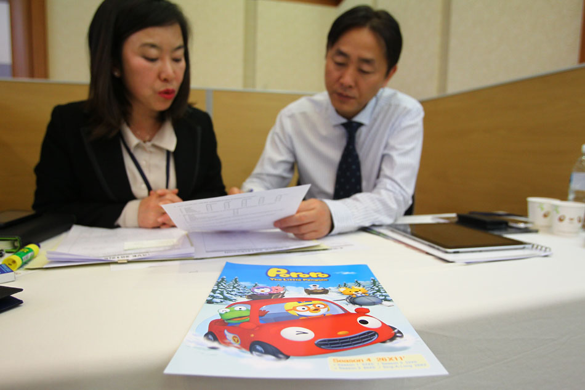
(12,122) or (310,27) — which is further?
(310,27)

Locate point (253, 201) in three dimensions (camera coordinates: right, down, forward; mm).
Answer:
(-72, 11, 613)

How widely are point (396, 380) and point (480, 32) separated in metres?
2.48

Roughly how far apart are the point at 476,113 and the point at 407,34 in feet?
5.68

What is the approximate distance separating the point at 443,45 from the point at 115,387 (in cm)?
293

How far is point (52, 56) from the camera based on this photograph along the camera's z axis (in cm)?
343

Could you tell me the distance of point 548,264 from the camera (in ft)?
2.06

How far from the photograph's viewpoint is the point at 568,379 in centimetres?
48

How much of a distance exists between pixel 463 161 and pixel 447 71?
1.17 meters

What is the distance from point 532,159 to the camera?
4.31 feet

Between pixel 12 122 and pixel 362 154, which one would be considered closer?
pixel 362 154

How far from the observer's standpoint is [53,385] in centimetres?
30

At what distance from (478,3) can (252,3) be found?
2613 mm

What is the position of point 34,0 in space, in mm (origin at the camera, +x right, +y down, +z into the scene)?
(-2483, -1869, 3219)

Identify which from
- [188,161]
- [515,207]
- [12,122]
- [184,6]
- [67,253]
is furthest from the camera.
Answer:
[184,6]

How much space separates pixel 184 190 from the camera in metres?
1.15

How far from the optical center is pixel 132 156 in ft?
3.54

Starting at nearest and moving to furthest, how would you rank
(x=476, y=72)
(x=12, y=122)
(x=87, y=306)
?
(x=87, y=306) < (x=12, y=122) < (x=476, y=72)

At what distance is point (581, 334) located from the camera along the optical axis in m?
0.49

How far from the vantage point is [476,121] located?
5.21ft

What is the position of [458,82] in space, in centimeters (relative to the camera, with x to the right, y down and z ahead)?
(119, -81, 239)

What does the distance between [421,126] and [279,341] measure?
103 centimetres

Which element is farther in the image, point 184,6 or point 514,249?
point 184,6
